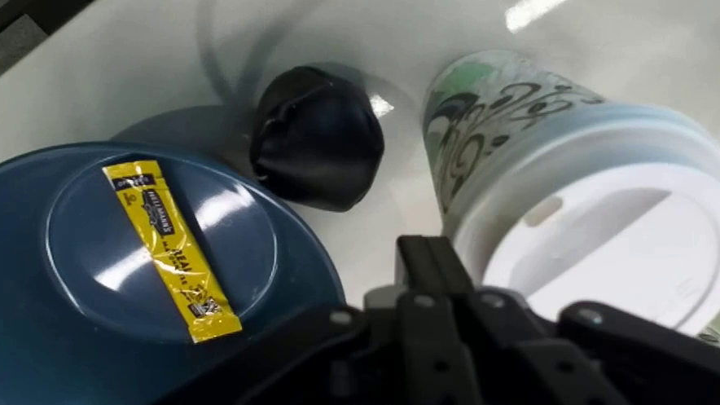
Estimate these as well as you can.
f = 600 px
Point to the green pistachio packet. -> This photo doesn't show any green pistachio packet.
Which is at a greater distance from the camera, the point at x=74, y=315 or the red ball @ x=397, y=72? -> There isn't a red ball in this view.
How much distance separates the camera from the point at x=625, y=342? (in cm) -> 11.6 cm
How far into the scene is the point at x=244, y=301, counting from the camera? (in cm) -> 31.0 cm
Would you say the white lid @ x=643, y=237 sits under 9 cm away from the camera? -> no
